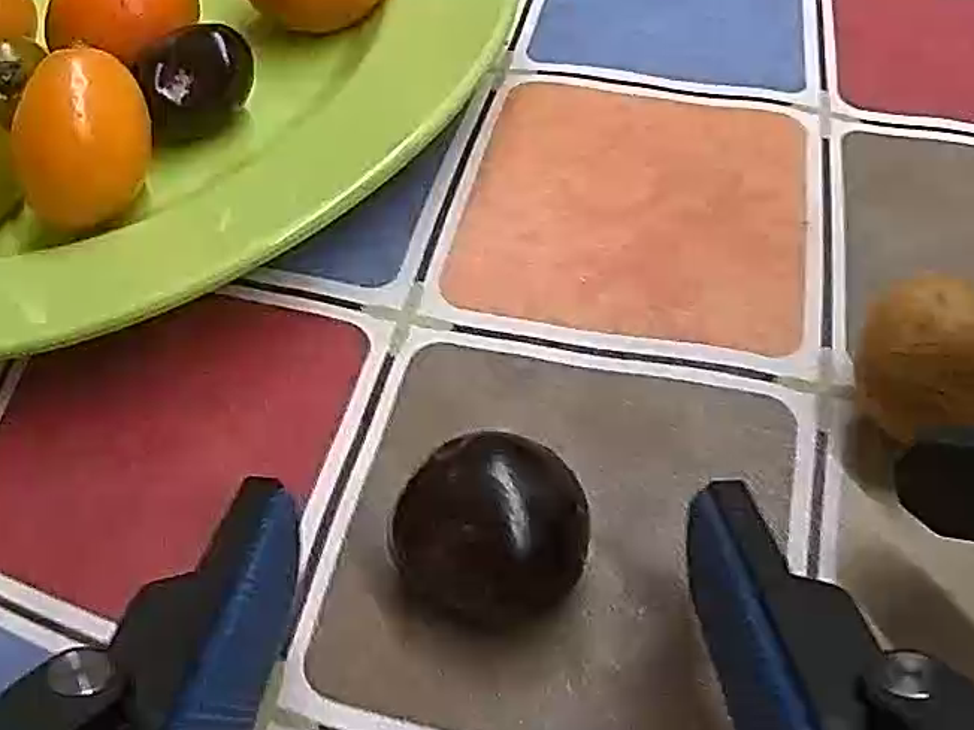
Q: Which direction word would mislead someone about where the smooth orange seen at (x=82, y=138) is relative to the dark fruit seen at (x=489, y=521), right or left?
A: right
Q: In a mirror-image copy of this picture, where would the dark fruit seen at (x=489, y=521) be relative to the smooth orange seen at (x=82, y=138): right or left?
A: left
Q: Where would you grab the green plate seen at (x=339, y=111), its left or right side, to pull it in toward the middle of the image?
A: right
